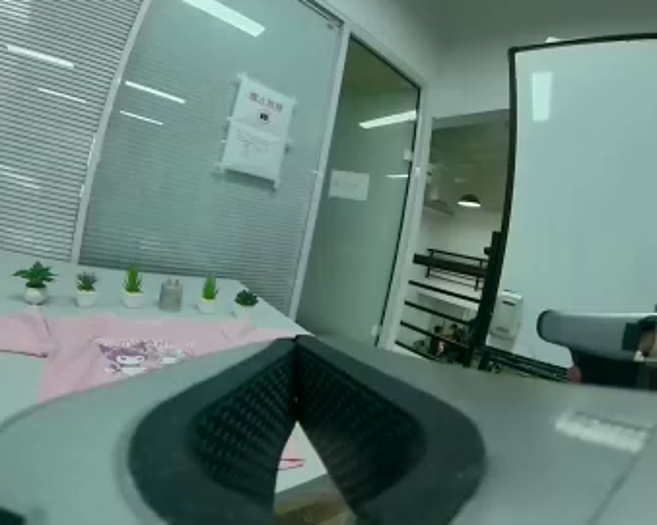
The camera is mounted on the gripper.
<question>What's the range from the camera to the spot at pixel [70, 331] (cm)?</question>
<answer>~48.3 centimeters</answer>
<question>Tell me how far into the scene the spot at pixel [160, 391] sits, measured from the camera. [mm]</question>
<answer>~72 millimeters</answer>
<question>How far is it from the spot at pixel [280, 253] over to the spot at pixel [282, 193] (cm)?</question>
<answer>~32.4 centimeters</answer>
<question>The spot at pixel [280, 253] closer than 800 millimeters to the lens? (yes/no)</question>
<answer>no</answer>
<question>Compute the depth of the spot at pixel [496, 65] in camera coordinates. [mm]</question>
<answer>~1867 millimeters</answer>
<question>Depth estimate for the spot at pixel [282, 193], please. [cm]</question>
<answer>~148.2 centimeters</answer>
